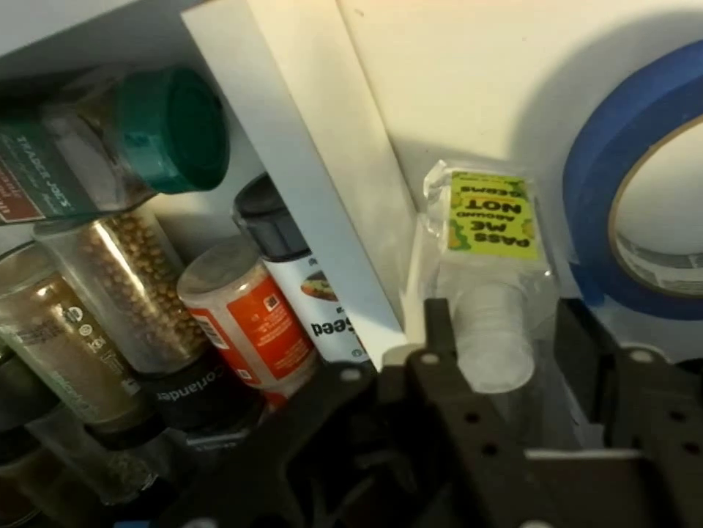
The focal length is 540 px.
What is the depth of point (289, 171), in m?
0.14
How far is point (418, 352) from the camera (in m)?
0.13
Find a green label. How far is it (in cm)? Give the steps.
Pixel: (491, 222)
Endpoints: (450, 211), (533, 219)
Apparent size = √((533 − 450)² + (219 − 211)²) = 83 px
Actual size ≈ 2.8 cm
Distance = focal length × actual size ÷ apparent size = 540 × 2.8 ÷ 83 = 18.2 cm
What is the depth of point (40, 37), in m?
0.12
